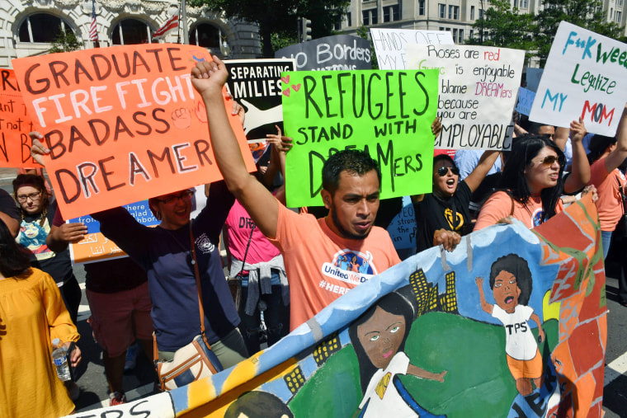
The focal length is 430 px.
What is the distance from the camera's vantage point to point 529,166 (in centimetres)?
284

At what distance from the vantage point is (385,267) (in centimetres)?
206

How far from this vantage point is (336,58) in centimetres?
350

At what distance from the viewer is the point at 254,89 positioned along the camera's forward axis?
306 cm

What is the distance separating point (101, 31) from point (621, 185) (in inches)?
1354

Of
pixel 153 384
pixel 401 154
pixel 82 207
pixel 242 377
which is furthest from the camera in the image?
pixel 153 384

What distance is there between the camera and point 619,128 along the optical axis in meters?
3.81

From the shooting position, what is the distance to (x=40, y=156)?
2.06 m

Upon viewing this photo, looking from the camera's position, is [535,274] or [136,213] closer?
[535,274]

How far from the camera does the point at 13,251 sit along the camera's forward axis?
2.35m

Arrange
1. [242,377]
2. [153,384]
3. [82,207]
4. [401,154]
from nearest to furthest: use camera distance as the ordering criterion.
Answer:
[242,377], [82,207], [401,154], [153,384]

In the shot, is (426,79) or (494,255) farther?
(426,79)

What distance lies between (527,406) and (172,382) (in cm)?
176

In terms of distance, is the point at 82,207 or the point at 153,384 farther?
the point at 153,384

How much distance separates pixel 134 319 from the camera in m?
3.40

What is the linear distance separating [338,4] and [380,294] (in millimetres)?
33007

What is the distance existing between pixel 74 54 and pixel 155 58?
367mm

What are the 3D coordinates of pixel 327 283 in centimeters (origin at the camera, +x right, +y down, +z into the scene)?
(6, 33, 195)

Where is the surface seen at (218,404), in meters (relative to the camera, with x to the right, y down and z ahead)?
(-0.29, 0.60, 1.33)

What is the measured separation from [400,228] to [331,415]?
3216 mm

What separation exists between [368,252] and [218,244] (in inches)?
39.1

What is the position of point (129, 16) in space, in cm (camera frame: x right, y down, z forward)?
(-1369, -1434, 3231)

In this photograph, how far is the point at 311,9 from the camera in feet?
98.1
